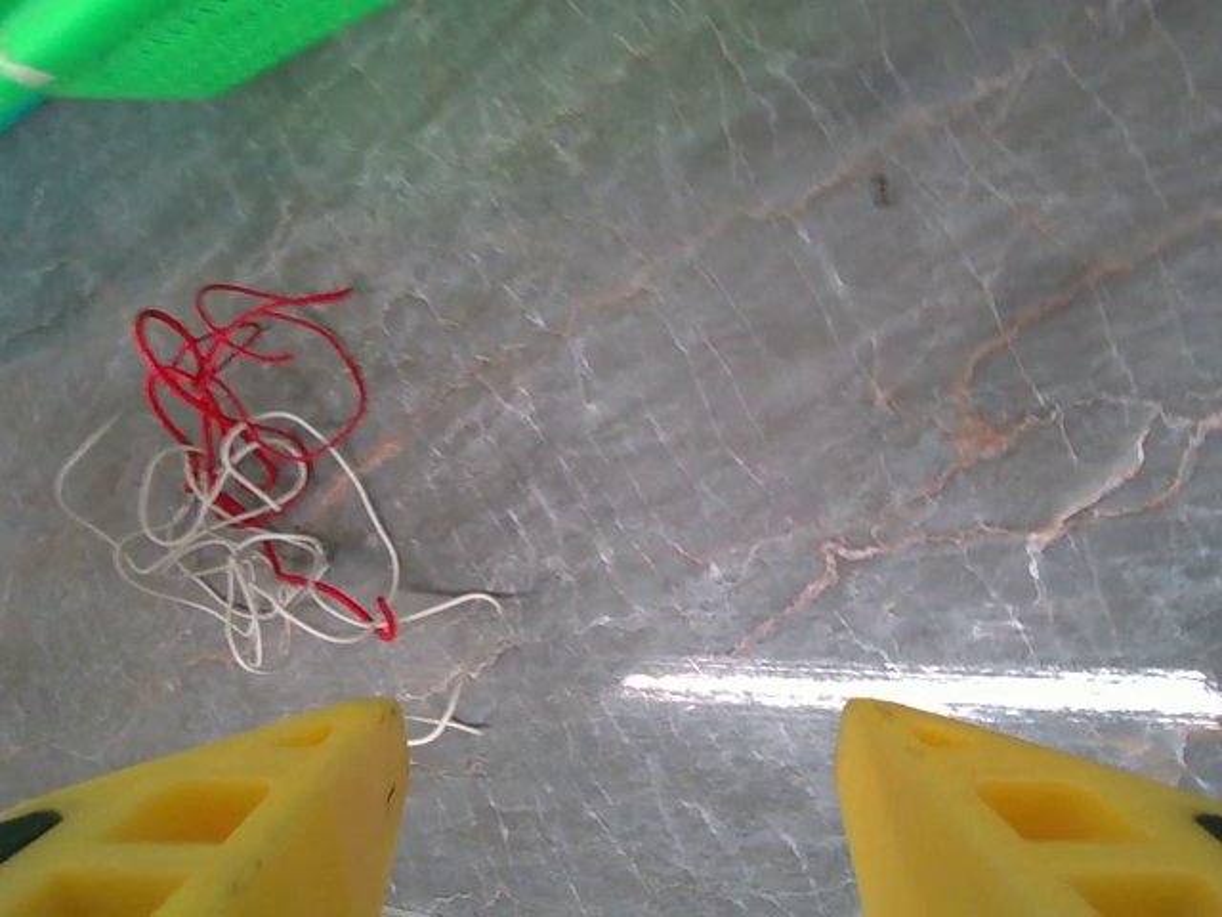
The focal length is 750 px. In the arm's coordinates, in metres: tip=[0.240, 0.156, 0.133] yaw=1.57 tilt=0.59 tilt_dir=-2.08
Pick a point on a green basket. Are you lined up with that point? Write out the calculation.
Green basket: pixel (83, 48)
Where the gripper would land: (851, 520)
Error right in the picture ≈ -0.148 m
Error up in the picture ≈ 0.110 m
Picture right, in the arm's axes = (cos(yaw), sin(yaw)) = (cos(1.57), sin(1.57)) = (0.001, 1.000)
Picture up, in the arm's axes = (-sin(yaw), cos(yaw)) = (-1.000, 0.001)
Move = error right * picture right + error up * picture up = -0.148 * (0.001, 1.000) + 0.110 * (-1.000, 0.001) = (-0.110, -0.148) m
New position = tip + move = (0.240, 0.156) + (-0.110, -0.148) = (0.130, 0.008) m
Distance to move = sqrt((-0.110)^2 + (-0.148)^2) = 0.184 m
Lined up (within 0.02 m)? 0.184 >= 0.02, so no
